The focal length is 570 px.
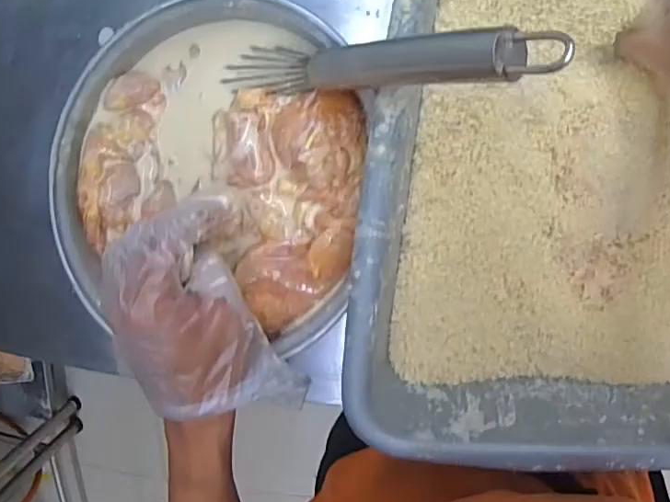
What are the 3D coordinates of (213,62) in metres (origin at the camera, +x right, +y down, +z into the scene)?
(-0.090, -0.124, 0.365)

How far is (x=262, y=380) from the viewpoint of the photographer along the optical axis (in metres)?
0.315

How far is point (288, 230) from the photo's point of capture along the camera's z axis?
13.93 inches

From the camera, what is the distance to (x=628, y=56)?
1.208 ft

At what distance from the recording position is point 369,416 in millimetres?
324

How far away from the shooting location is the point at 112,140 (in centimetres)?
36.1

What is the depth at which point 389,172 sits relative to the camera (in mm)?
305

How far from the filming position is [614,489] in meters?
0.396

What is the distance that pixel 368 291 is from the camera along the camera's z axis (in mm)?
314

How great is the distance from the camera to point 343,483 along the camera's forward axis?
506 millimetres

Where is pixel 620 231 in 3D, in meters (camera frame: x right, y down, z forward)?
(0.219, -0.016, 0.396)
